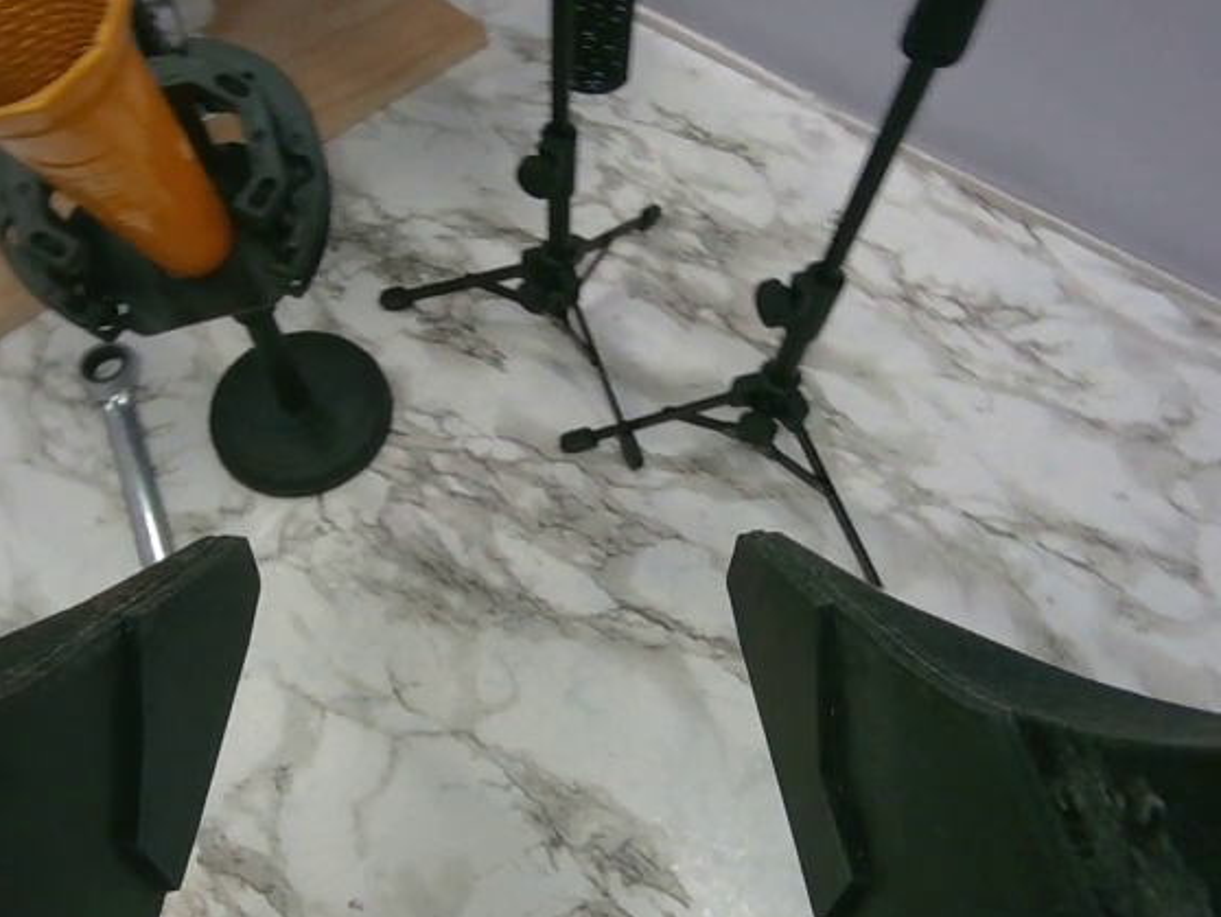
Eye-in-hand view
> Would the round-foot stand at (305, 403) go between two walls 0.052 m apart?
no
> How far are the wrench at (110, 364) and the round-foot stand at (305, 403) from each other (m)? A rough figure will do.
0.14
> how far away is the round-foot stand at (305, 403) from the camera in this shot
Give it in m. A rough figure will do.
0.50
